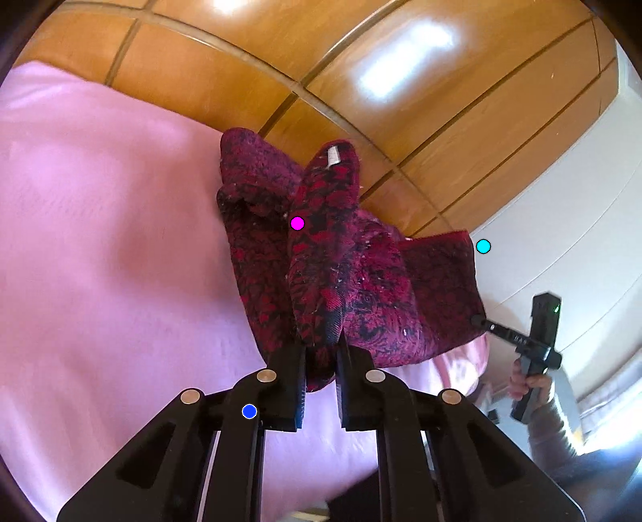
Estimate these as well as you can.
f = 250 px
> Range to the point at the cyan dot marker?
Approximately 115.9 cm.
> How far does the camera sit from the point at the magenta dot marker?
Approximately 13.1 cm.
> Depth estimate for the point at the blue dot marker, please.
Approximately 6.0 cm.
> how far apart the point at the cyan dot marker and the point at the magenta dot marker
Approximately 138.2 cm.
